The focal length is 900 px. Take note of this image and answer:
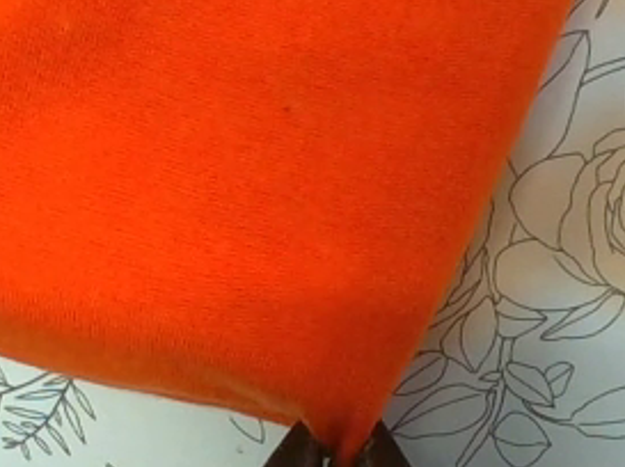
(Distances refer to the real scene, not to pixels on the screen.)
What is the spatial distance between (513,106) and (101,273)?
2.76 inches

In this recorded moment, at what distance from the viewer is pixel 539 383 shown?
0.139 meters

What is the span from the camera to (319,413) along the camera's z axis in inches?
5.69

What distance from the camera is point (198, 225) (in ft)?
0.474

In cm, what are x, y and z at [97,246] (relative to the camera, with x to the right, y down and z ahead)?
(-3.5, 0.2, 14.8)

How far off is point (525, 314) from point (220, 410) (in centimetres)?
5.6

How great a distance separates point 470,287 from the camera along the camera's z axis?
0.140 m

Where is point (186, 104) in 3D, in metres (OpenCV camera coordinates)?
(-0.019, -0.019, 0.141)

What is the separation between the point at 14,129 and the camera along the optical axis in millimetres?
147

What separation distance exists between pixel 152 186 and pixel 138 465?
0.054 meters

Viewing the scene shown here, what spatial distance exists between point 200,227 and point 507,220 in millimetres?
48

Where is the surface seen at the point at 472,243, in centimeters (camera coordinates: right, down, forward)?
(2.5, 0.2, 13.8)

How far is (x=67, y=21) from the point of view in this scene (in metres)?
0.141

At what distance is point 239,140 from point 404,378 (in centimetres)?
4.6

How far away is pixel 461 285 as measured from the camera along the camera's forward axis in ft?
0.459

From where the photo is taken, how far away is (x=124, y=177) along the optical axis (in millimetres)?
146

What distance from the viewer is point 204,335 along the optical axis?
0.147 meters

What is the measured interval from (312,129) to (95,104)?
3.5 cm
